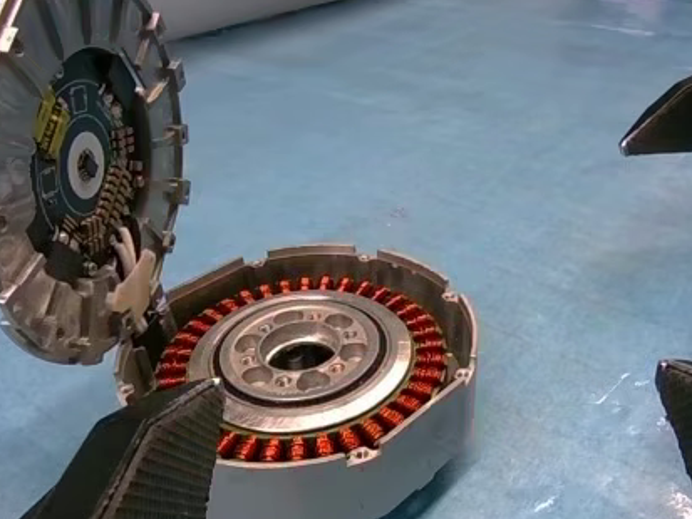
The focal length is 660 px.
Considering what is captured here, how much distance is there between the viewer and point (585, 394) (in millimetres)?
208

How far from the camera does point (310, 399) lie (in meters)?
0.16

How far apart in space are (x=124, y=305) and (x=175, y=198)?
36 mm

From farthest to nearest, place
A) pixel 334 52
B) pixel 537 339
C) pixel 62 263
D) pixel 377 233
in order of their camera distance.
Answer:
pixel 334 52 → pixel 377 233 → pixel 537 339 → pixel 62 263

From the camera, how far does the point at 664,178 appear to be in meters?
0.34

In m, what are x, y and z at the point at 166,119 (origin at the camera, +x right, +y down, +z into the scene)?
(-0.047, -0.037, 0.179)

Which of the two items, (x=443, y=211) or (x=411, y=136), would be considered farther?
(x=411, y=136)

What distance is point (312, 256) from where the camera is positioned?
8.24 inches

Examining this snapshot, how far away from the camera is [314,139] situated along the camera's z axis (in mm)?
400

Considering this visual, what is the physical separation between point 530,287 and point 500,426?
0.08m

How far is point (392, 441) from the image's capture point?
14.8 cm

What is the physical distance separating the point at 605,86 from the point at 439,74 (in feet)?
0.40

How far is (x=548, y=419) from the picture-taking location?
199mm

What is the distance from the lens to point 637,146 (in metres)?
0.24

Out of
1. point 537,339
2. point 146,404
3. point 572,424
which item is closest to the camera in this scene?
point 146,404

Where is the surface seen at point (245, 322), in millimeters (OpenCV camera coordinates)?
(-28, 18, 188)

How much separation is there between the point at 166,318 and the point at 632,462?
5.49 inches

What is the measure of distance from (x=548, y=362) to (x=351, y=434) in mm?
96

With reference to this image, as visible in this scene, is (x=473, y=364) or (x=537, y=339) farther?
(x=537, y=339)

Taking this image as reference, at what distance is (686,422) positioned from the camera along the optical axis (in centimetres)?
9.3

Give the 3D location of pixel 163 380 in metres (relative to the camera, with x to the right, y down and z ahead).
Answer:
(-0.049, 0.033, 0.180)
